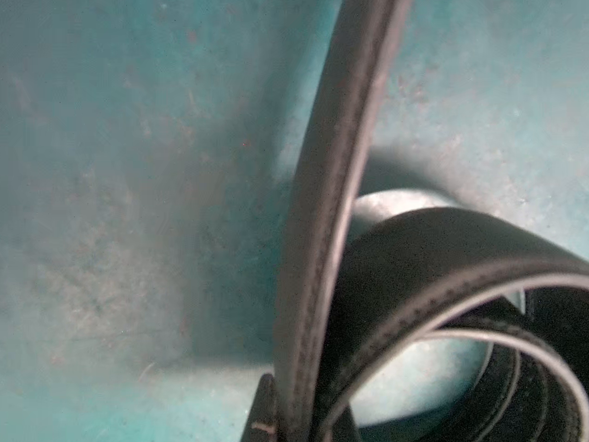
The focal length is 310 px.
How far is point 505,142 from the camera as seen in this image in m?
0.096

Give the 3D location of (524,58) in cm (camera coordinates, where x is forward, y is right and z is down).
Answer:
(9.0, 6.5, -4.3)

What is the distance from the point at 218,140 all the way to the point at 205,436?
10.2cm

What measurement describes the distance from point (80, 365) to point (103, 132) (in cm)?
7.5

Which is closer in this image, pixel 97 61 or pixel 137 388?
pixel 97 61

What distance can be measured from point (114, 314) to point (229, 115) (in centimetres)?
7.1

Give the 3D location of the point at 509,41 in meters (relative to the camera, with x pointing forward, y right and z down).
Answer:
(0.089, 0.060, -0.047)

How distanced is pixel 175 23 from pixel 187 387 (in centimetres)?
10.8

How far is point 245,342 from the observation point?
10.6cm

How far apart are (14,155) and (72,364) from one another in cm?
6.6

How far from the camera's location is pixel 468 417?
0.118 m

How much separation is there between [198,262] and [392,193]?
0.064 meters

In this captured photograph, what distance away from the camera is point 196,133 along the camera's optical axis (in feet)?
0.288

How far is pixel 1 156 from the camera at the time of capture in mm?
85

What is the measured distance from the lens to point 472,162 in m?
0.096

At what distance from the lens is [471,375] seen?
11.6cm

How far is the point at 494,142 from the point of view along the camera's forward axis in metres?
0.095

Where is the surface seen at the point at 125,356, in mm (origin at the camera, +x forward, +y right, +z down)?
(103, -58, 44)

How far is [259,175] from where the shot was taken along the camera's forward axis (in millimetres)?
92

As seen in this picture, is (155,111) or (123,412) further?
(123,412)

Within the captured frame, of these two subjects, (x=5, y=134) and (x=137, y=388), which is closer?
(x=5, y=134)
